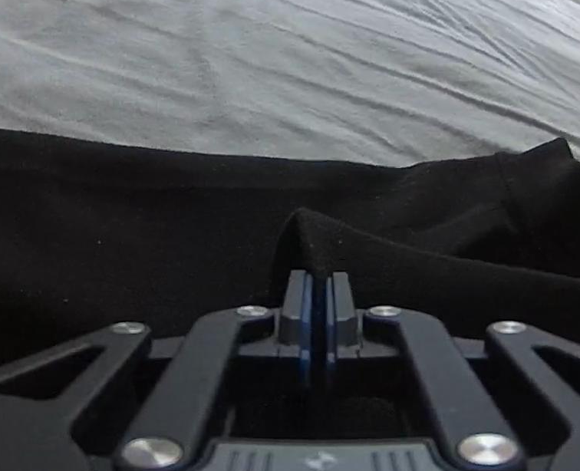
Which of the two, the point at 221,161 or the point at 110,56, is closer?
the point at 221,161

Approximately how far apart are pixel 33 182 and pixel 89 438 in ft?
0.491

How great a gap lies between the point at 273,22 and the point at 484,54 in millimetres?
235

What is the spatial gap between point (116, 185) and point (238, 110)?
0.346 ft

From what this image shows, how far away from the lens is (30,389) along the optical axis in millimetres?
82

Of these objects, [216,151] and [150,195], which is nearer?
[150,195]

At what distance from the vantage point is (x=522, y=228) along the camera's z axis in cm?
27.8

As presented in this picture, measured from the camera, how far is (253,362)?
99 mm

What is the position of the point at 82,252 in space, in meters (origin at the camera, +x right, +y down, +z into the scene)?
(-0.071, 0.007, 0.188)

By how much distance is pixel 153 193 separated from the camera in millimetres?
218

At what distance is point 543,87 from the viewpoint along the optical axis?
1.674 feet

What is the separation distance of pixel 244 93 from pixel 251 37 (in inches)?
2.74

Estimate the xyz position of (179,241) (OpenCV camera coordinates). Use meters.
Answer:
(-0.041, 0.003, 0.209)

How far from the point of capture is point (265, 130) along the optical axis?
0.967 feet

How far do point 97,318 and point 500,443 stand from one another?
0.137 m

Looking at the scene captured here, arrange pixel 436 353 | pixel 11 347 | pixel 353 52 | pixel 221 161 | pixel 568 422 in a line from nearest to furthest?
pixel 568 422 < pixel 436 353 < pixel 11 347 < pixel 221 161 < pixel 353 52

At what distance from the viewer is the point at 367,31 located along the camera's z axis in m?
0.436

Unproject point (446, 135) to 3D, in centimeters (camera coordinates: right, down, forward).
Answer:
(10.5, -6.6, 36.9)

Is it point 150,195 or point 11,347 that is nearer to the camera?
point 11,347

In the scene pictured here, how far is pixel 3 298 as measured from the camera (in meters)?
0.161

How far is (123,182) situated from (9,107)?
0.074 m

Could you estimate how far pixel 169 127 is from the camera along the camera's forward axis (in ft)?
0.875

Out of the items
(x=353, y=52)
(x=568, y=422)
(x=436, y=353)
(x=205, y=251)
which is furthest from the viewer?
(x=353, y=52)
